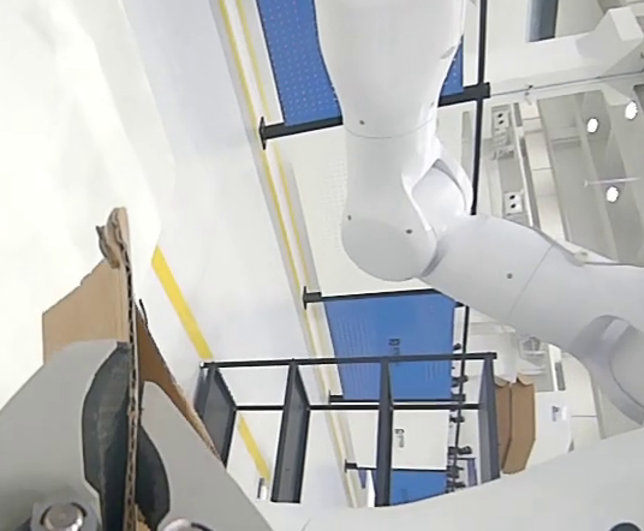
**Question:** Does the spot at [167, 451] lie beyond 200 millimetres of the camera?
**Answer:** nope

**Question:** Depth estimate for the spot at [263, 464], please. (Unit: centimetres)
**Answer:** Around 315.4 centimetres.

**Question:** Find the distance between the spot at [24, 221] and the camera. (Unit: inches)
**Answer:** 16.2 inches from the camera.

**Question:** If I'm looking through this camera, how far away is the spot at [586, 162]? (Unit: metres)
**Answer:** 6.119 metres, roughly.

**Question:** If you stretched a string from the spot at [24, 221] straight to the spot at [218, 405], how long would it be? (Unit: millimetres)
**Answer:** Around 2118 millimetres, point to point.

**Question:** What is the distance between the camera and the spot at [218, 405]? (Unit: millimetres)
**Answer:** Maybe 2425 millimetres.

